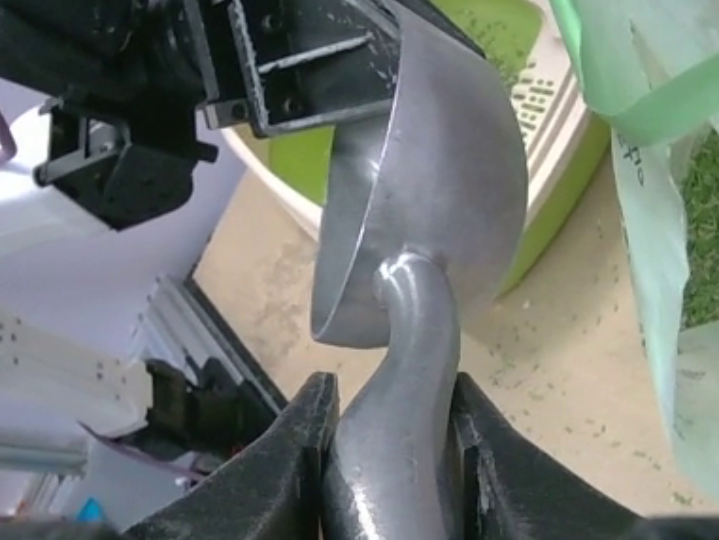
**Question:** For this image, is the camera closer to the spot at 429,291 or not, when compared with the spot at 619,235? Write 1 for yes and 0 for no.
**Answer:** 1

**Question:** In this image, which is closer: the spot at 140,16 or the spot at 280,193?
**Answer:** spot at 140,16

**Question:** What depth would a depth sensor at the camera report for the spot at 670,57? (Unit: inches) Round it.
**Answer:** 10

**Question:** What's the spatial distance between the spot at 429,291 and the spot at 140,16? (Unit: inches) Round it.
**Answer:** 9

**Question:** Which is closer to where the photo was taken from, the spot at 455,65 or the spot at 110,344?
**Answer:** spot at 455,65

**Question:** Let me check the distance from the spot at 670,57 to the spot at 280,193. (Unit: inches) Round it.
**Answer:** 16

